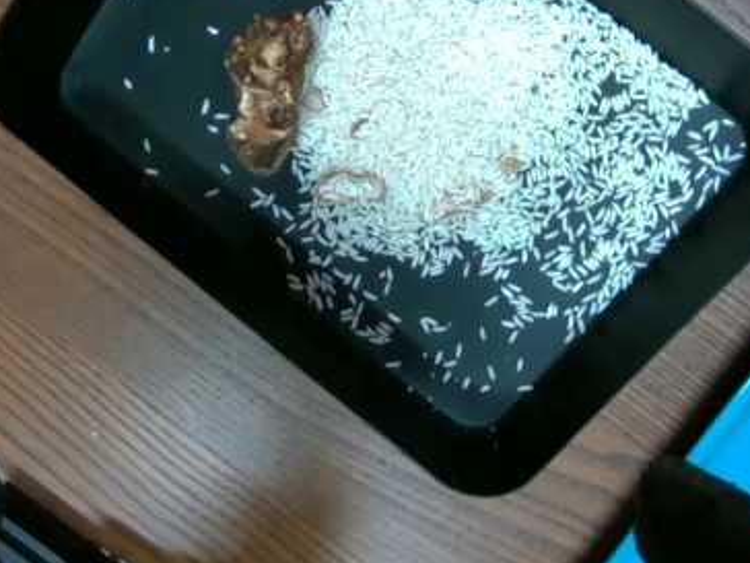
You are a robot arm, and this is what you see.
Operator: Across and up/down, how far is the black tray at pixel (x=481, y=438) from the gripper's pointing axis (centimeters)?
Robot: Right by 6.9 centimeters, down by 12.9 centimeters
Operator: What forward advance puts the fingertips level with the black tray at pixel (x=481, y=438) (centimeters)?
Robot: Approximately 15.3 centimeters
